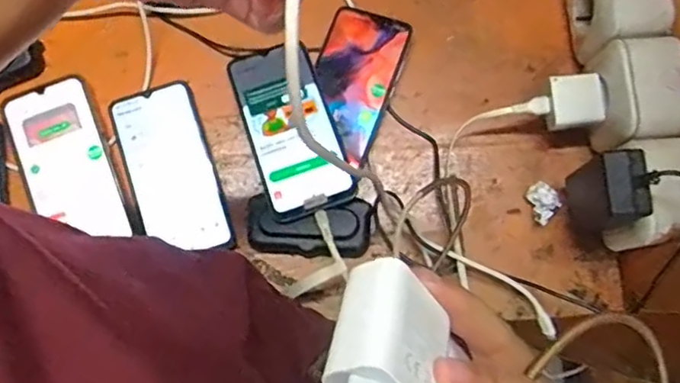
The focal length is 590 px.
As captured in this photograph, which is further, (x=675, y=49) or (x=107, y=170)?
(x=107, y=170)

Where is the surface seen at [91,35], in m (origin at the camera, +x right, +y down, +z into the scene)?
(-0.232, -0.146, 0.552)

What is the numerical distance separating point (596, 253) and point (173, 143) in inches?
15.33

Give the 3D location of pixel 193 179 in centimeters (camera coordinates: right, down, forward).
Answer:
(-13.2, -1.1, 53.2)

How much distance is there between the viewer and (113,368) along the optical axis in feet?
0.652

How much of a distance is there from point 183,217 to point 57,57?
197 mm

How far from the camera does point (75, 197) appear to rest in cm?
52.5

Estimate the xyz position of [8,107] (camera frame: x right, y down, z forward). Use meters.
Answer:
(-0.301, -0.076, 0.536)

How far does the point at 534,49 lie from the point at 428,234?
0.648 ft

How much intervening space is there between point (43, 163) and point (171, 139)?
0.376 feet

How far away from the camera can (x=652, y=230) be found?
0.441m

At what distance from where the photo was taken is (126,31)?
1.796ft

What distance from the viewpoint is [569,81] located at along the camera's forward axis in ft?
1.610

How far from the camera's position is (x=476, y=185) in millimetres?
534

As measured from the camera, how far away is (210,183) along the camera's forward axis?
0.531 m

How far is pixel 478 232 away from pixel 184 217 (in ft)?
0.861

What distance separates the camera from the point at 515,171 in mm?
532

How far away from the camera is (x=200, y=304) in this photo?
11.21 inches

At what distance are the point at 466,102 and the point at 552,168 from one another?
97mm

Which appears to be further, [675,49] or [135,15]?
[135,15]

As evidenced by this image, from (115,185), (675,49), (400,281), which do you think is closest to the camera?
(400,281)

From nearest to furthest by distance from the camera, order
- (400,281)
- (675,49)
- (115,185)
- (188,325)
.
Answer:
(400,281)
(188,325)
(675,49)
(115,185)
